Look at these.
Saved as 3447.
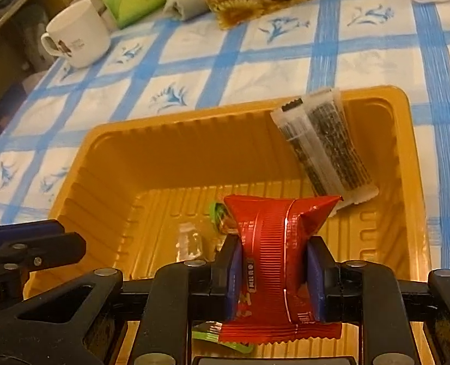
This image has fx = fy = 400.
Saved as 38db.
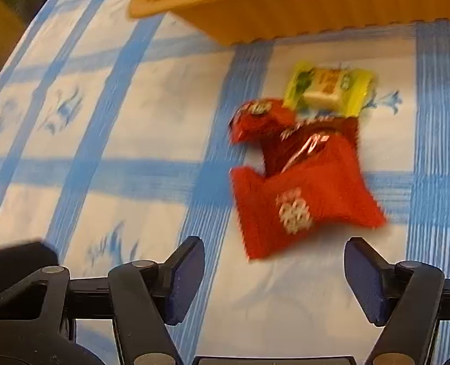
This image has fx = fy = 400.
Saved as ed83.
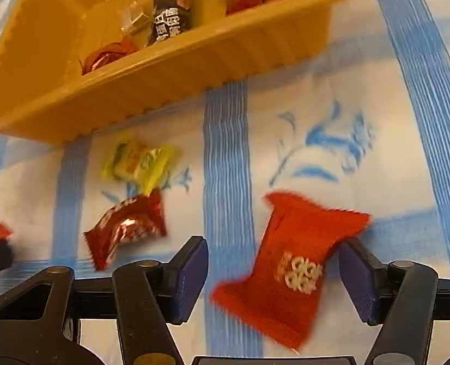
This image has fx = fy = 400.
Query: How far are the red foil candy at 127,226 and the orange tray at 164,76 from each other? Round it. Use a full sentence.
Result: The vector from the red foil candy at 127,226 to the orange tray at 164,76 has a length of 9 cm.
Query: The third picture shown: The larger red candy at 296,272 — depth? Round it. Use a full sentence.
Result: The range from the camera to the larger red candy at 296,272 is 17 cm.
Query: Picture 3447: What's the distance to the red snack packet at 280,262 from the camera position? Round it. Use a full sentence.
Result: Looking through the camera, the red snack packet at 280,262 is about 14 cm away.
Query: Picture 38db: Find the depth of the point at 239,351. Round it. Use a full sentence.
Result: From the lens, the point at 239,351 is about 18 cm away.
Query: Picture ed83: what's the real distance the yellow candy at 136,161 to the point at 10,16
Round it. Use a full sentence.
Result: The yellow candy at 136,161 and the point at 10,16 are 20 cm apart.
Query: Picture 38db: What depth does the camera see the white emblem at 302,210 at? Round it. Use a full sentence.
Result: The distance from the camera to the white emblem at 302,210 is 17 cm.
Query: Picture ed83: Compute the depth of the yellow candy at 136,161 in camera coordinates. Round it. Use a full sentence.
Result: The distance from the camera to the yellow candy at 136,161 is 25 cm.
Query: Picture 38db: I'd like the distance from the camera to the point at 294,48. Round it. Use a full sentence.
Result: In camera coordinates, the point at 294,48 has a depth of 25 cm.
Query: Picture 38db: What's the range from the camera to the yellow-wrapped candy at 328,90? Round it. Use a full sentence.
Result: In camera coordinates, the yellow-wrapped candy at 328,90 has a depth of 21 cm.
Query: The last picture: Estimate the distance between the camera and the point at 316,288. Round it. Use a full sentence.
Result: The z-distance from the camera to the point at 316,288 is 17 cm.
